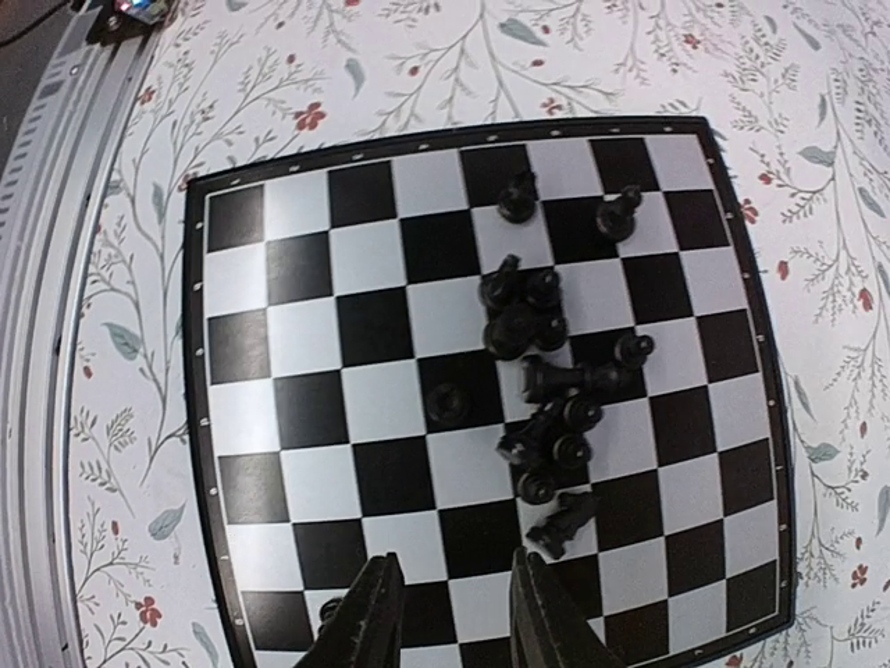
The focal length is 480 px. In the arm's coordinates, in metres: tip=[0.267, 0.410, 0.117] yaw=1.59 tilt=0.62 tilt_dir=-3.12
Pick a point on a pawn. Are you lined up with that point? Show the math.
Pawn: at (518, 205)
Spot straight below the gripper: (454, 500)
Error right in the image: about 0.030 m
Error up in the image: about 0.123 m
Image right, in the arm's axes = (cos(yaw), sin(yaw)) = (cos(1.59), sin(1.59)) = (-0.019, 1.000)
Image up, in the arm's axes = (-sin(yaw), cos(yaw)) = (-1.000, -0.019)
Move = error right * image right + error up * image up = 0.030 * (-0.019, 1.000) + 0.123 * (-1.000, -0.019) = (-0.124, 0.028) m
Goal = tip + move = (0.267, 0.410) + (-0.124, 0.028) = (0.143, 0.438) m
Length of the move = sqrt((-0.124)^2 + 0.028^2) = 0.127 m
Lined up (within 0.02 m)? 0.127 >= 0.02, so no
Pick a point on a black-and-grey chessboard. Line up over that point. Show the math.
Black-and-grey chessboard: at (338, 260)
Spot straight below the gripper: (454, 500)
Error right in the image: about -0.048 m
Error up in the image: about 0.103 m
Image right, in the arm's axes = (cos(yaw), sin(yaw)) = (cos(1.59), sin(1.59)) = (-0.019, 1.000)
Image up, in the arm's axes = (-sin(yaw), cos(yaw)) = (-1.000, -0.019)
Move = error right * image right + error up * image up = -0.048 * (-0.019, 1.000) + 0.103 * (-1.000, -0.019) = (-0.102, -0.050) m
Goal = tip + move = (0.267, 0.410) + (-0.102, -0.050) = (0.165, 0.360) m
Length of the move = sqrt((-0.102)^2 + (-0.050)^2) = 0.114 m
Already lined up (within 0.02 m)? 0.114 >= 0.02, so no
